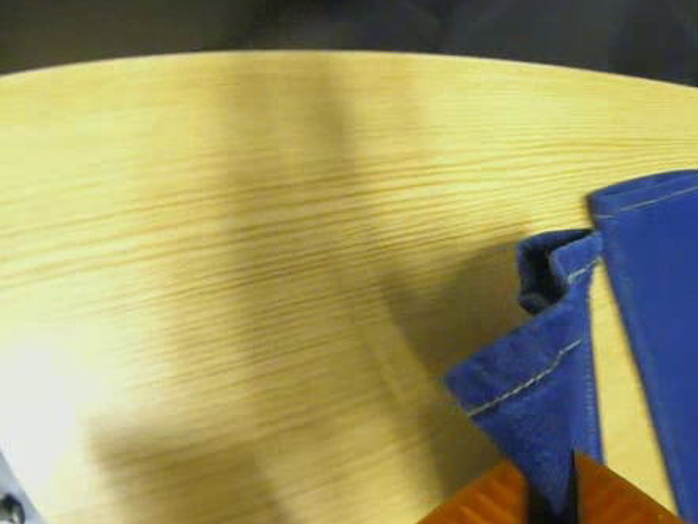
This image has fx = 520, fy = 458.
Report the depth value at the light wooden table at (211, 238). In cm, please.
20.9
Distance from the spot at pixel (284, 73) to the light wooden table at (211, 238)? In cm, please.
9.6
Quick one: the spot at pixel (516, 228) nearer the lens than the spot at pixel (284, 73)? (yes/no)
No
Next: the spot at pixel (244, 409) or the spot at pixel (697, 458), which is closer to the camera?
spot at pixel (244, 409)
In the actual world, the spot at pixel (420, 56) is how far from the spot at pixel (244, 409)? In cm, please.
22.5
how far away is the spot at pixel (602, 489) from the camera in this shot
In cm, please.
10.5
